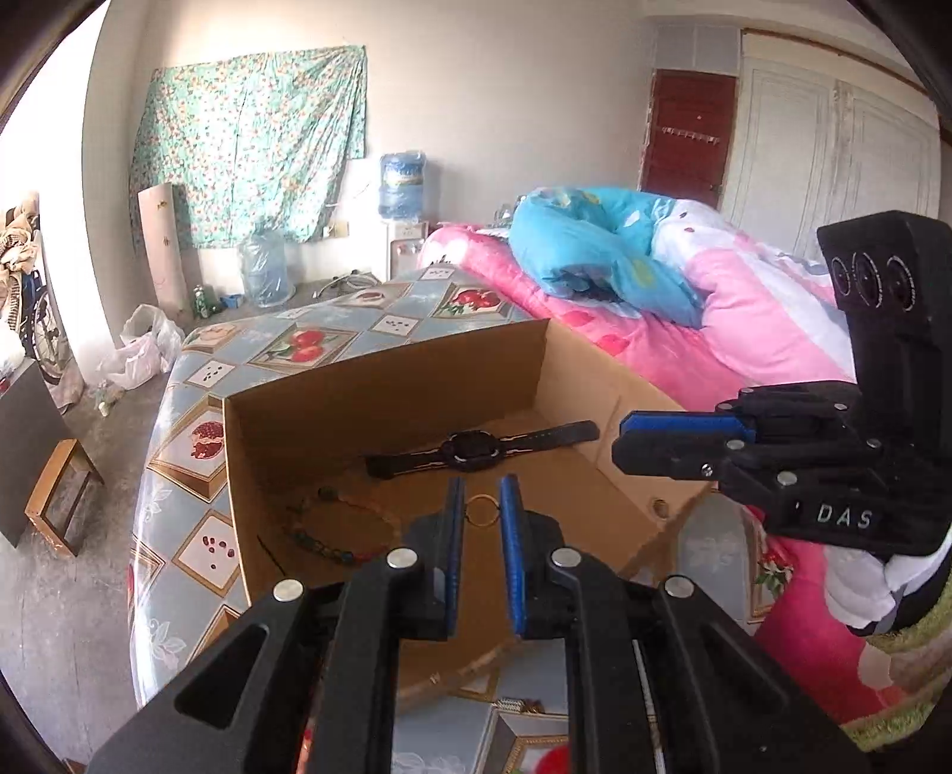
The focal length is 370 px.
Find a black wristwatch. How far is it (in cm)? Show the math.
Location: (476, 450)
Endpoints: (365, 463), (597, 437)
Apparent size = √((597 - 365)² + (463 - 437)²) = 233 px
Actual size ≈ 21.5 cm
Depth = focal length · actual size / apparent size = 370 · 21.5 / 233 = 34.1 cm
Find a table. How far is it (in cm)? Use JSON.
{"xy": [179, 518], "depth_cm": 23.6}
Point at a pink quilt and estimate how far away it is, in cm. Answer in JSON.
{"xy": [744, 310], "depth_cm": 43.4}
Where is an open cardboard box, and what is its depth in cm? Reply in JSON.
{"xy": [381, 387], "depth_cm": 28.4}
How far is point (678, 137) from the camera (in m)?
2.005
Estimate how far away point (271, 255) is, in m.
1.536
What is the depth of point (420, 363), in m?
0.294
